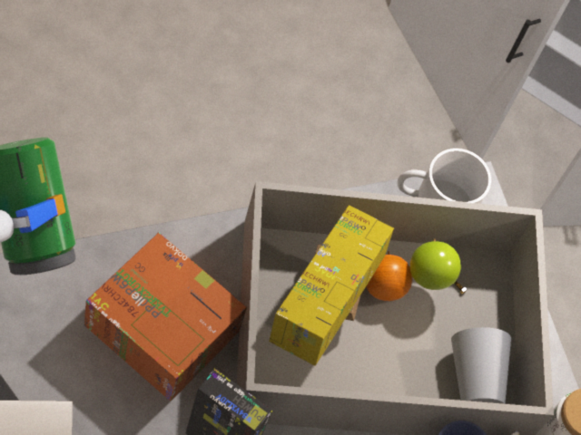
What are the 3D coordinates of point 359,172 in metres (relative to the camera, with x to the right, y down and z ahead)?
(0.151, -0.099, 3.213)

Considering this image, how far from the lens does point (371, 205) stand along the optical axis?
6.566 feet

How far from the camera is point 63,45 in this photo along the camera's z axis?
10.645 feet

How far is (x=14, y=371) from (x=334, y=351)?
43.1 centimetres

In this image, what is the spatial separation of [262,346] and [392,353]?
0.18 meters

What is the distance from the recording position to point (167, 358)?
1872 mm

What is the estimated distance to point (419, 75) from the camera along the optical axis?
3.36m

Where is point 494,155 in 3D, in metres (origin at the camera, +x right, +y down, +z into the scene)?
(0.459, -0.140, 3.288)

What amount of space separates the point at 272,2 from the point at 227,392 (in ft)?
5.79

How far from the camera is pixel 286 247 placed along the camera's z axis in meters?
2.06

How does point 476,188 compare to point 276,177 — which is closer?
point 476,188

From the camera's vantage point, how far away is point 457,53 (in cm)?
317.9

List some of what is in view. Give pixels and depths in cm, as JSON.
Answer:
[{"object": "box", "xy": [226, 410], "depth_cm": 176.5}]

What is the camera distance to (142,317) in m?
1.89

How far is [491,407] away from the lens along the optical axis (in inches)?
73.70

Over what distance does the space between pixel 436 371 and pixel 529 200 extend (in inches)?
51.32

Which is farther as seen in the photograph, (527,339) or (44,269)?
(527,339)

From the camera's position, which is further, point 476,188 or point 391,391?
point 476,188
